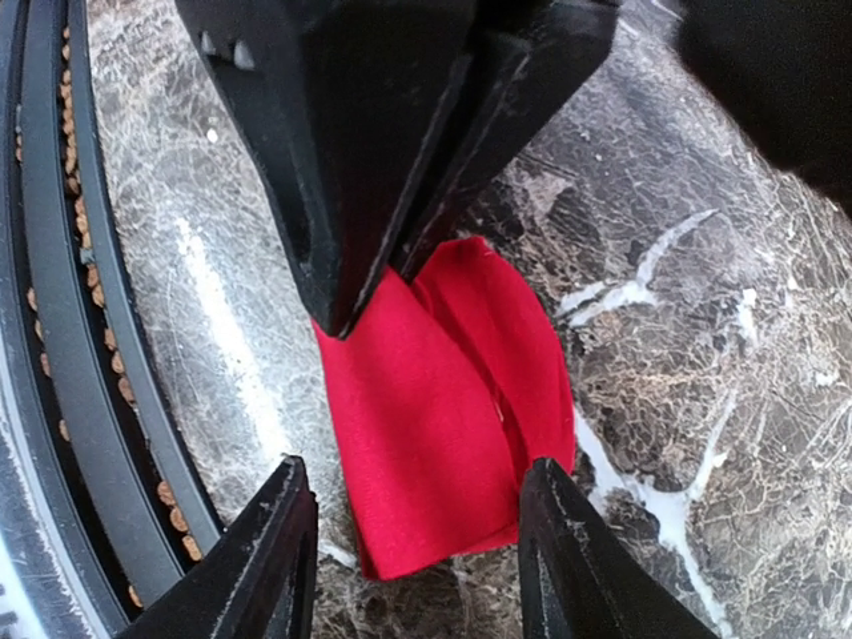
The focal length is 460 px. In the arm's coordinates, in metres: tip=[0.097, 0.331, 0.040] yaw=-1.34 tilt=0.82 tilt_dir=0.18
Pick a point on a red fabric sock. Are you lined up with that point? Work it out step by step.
Red fabric sock: pixel (447, 378)
Spot straight below the gripper: (417, 478)
Gap right in the picture ≈ 0.007 m
Gap up in the picture ≈ 0.020 m
Picture right, in the arm's axes = (cos(yaw), sin(yaw)) = (cos(-1.34), sin(-1.34)) = (0.229, -0.973)
Picture up, in the arm's axes = (-sin(yaw), cos(yaw)) = (0.973, 0.229)
Move = gap right × picture right + gap up × picture up = 0.007 × (0.229, -0.973) + 0.020 × (0.973, 0.229) = (0.021, -0.002) m
Target = tip + move = (0.097, 0.331) + (0.021, -0.002) = (0.118, 0.329) m
Distance to move = √(0.021² + (-0.002)²) = 0.021 m
Lined up (within 0.02 m)? 0.021 ≥ 0.02, so no
